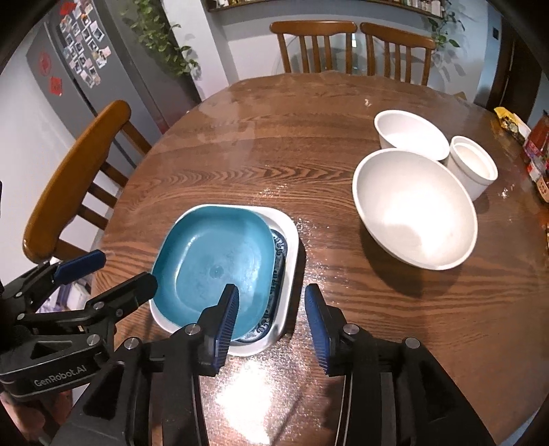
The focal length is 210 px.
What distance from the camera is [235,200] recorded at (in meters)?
0.265

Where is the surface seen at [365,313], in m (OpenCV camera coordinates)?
(0.087, 0.074, 0.176)

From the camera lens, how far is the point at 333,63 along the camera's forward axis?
0.850 m

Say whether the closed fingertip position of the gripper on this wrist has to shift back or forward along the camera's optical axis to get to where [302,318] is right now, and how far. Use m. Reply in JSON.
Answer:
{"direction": "forward", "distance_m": 0.056}

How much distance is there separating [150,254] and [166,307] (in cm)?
10.0

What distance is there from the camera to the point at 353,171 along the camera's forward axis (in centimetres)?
25.7

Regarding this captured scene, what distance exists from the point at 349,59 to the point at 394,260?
109.9 centimetres

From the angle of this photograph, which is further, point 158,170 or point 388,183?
point 158,170

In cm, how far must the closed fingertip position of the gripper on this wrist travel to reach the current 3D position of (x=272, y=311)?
5.1

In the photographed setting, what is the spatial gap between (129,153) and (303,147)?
1321 mm

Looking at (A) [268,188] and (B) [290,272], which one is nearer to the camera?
(B) [290,272]

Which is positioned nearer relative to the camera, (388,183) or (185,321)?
(185,321)

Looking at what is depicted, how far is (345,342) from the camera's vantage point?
0.239ft

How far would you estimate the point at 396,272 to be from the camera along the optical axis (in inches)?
7.37

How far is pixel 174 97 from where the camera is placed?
0.964 m

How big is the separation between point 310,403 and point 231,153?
1.127 ft

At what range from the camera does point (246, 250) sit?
0.677 ft

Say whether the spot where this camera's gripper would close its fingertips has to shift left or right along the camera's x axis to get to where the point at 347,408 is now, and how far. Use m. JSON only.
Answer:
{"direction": "right", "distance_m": 0.021}

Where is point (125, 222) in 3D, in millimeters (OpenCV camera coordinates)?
(-247, -20, 292)

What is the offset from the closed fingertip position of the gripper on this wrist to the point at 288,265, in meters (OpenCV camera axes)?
(0.013, -0.009, 0.060)

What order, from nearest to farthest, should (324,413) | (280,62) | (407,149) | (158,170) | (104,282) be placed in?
(324,413) < (407,149) < (104,282) < (158,170) < (280,62)

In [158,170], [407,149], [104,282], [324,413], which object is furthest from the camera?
[158,170]

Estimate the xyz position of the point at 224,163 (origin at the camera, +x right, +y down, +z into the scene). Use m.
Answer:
(-0.073, -0.110, 0.306)

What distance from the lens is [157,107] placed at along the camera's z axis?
0.862 metres

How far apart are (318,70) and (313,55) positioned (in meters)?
0.093

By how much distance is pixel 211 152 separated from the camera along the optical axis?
32.7 cm

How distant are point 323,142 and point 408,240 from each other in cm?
18.8
